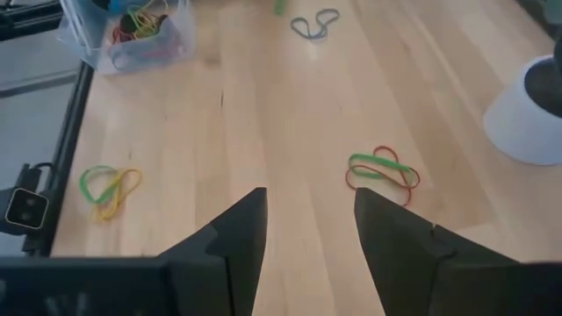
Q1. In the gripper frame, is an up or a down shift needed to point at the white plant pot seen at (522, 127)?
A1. Down

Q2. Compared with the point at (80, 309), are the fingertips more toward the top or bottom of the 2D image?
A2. Top

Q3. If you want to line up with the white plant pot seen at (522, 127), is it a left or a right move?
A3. Right

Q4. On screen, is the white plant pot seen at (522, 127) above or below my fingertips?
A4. Above

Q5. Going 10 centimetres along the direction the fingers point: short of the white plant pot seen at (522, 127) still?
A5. Yes

